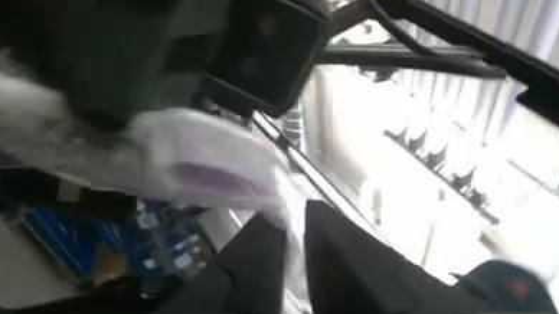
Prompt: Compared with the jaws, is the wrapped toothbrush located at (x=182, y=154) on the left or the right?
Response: Going by the photo, left.

